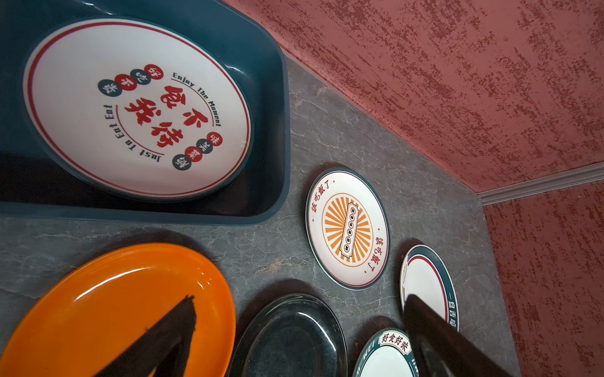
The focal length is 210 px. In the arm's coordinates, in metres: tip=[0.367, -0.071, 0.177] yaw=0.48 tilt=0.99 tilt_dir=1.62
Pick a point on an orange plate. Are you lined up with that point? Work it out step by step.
Orange plate: pixel (112, 299)
Going straight down, the gripper lands at: (216, 295)
Error right in the image ≈ -0.082 m
Error up in the image ≈ 0.000 m
Image right, in the arm's axes = (cos(yaw), sin(yaw)) = (cos(0.48), sin(0.48)) = (0.887, 0.462)
Image up, in the arm's axes = (-sin(yaw), cos(yaw)) = (-0.462, 0.887)
Move = error right × image right + error up × image up = -0.082 × (0.887, 0.462) + 0.000 × (-0.462, 0.887) = (-0.073, -0.038) m
New position = tip + move = (0.367, -0.071) + (-0.073, -0.038) = (0.294, -0.109) m
Distance to move = √((-0.073)² + (-0.038)²) = 0.082 m
Lined up (within 0.02 m)? 0.082 ≥ 0.02, so no
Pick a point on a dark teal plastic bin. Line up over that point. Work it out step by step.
Dark teal plastic bin: pixel (246, 199)
Going straight down, the gripper lands at: (216, 295)
Error right in the image ≈ 0.023 m
Error up in the image ≈ 0.100 m
Image right, in the arm's axes = (cos(yaw), sin(yaw)) = (cos(0.48), sin(0.48)) = (0.887, 0.462)
Image up, in the arm's axes = (-sin(yaw), cos(yaw)) = (-0.462, 0.887)
Move = error right × image right + error up × image up = 0.023 × (0.887, 0.462) + 0.100 × (-0.462, 0.887) = (-0.026, 0.099) m
New position = tip + move = (0.367, -0.071) + (-0.026, 0.099) = (0.341, 0.028) m
Distance to move = √((-0.026)² + 0.099²) = 0.102 m
Already lined up (within 0.02 m)? 0.102 ≥ 0.02, so no
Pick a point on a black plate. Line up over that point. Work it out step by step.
Black plate: pixel (292, 339)
Going straight down, the gripper lands at: (216, 295)
Error right in the image ≈ 0.094 m
Error up in the image ≈ -0.048 m
Image right, in the arm's axes = (cos(yaw), sin(yaw)) = (cos(0.48), sin(0.48)) = (0.887, 0.462)
Image up, in the arm's axes = (-sin(yaw), cos(yaw)) = (-0.462, 0.887)
Move = error right × image right + error up × image up = 0.094 × (0.887, 0.462) + (-0.048) × (-0.462, 0.887) = (0.106, 0.001) m
New position = tip + move = (0.367, -0.071) + (0.106, 0.001) = (0.473, -0.070) m
Distance to move = √(0.106² + 0.001²) = 0.106 m
Already lined up (within 0.02 m)? 0.106 ≥ 0.02, so no
